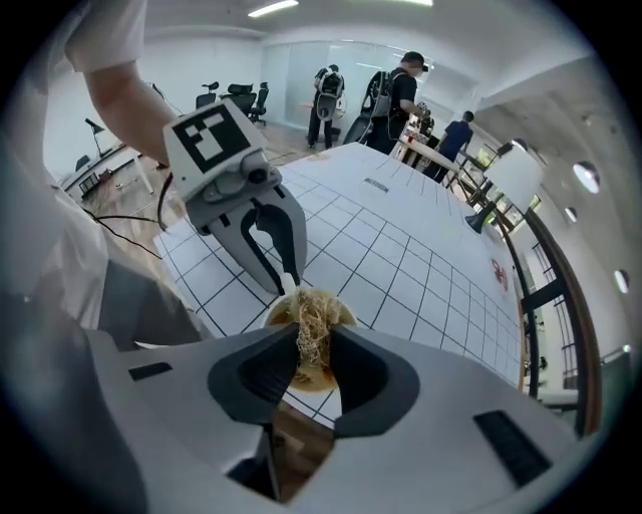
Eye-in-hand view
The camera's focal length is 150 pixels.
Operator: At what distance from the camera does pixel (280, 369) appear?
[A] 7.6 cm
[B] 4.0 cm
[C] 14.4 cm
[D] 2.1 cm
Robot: A
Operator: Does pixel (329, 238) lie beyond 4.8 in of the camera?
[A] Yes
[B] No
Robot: A
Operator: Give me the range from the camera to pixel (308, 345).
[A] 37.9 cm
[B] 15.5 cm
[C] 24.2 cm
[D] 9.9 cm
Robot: D
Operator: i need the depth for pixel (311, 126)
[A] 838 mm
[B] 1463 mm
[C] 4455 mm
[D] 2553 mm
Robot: D
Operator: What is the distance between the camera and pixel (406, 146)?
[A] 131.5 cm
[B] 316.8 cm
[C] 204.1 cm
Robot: A
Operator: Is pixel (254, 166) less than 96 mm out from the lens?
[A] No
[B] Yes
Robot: A
